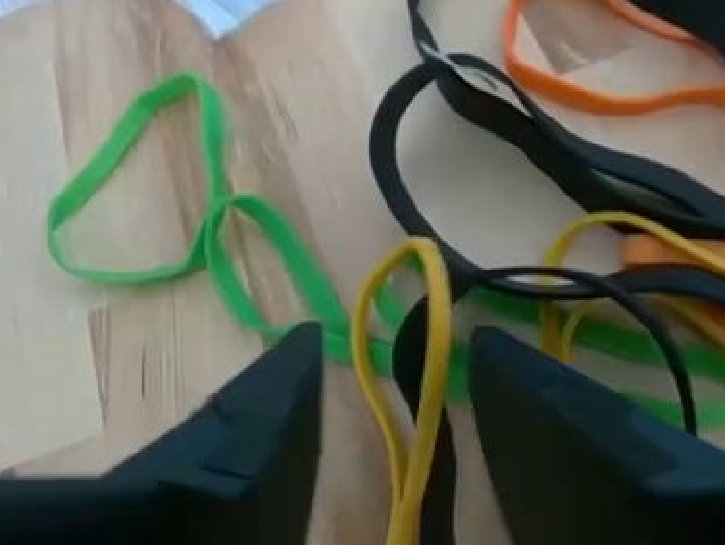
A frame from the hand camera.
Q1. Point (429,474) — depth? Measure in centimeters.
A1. Around 12.8 centimeters

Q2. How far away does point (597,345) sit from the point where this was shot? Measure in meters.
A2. Around 0.132 meters

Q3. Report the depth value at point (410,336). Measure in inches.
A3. Around 5.2 inches

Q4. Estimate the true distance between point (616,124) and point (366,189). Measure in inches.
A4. Around 2.4 inches

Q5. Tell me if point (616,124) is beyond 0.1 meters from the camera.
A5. Yes

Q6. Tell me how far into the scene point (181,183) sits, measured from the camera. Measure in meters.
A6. Around 0.168 meters

